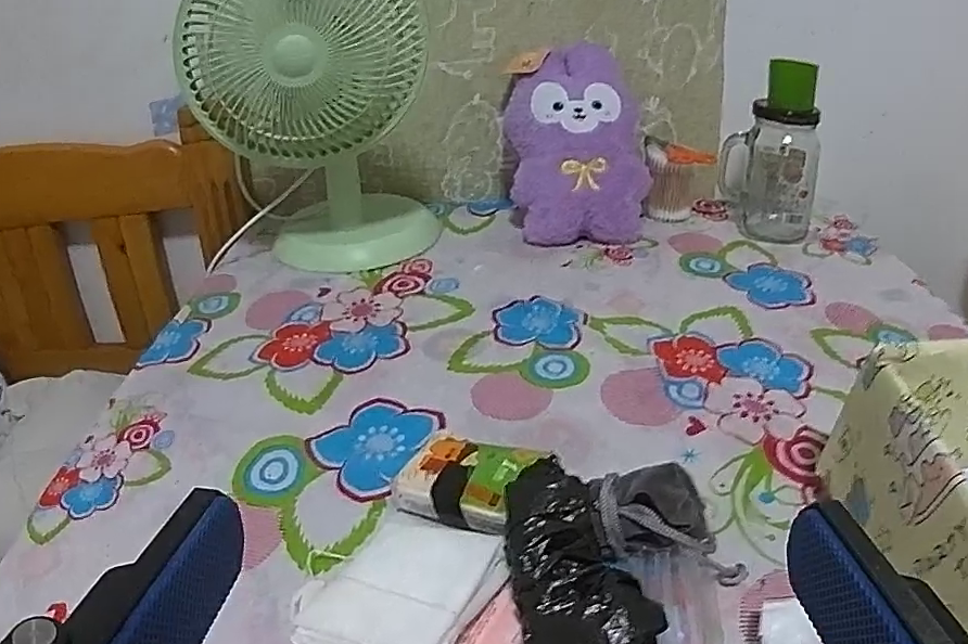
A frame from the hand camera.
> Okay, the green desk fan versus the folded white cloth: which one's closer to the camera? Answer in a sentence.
Depth-wise, of the green desk fan and the folded white cloth, the nearer is the folded white cloth.
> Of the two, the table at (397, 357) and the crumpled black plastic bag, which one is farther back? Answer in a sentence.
Comparing how far the table and the crumpled black plastic bag are from the camera, the farther is the table.
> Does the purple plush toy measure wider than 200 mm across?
nope
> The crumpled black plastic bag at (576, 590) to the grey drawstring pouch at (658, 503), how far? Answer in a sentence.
Taking depth into account, the crumpled black plastic bag and the grey drawstring pouch are 56 mm apart.
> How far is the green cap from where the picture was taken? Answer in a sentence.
In this image, the depth of the green cap is roughly 586 mm.
